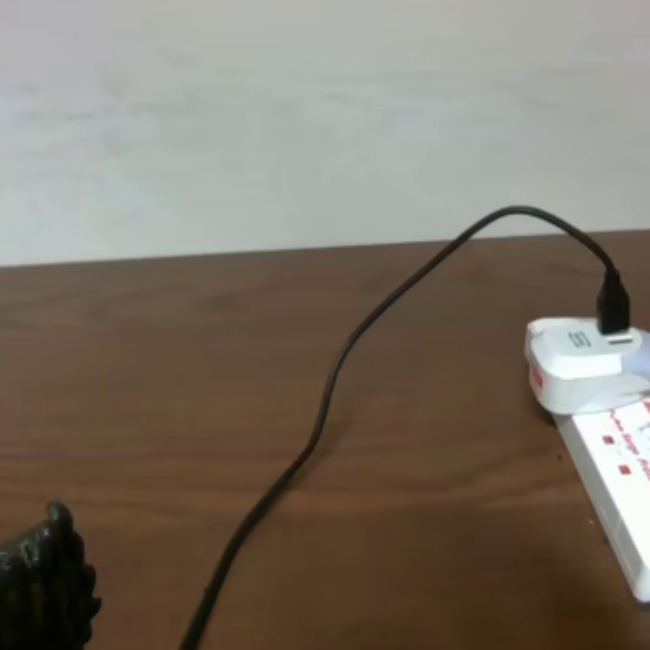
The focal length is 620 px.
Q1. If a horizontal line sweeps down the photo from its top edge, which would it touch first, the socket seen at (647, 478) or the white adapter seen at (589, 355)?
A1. The white adapter.

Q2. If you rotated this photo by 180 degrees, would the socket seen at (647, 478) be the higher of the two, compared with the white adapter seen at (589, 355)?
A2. Yes.

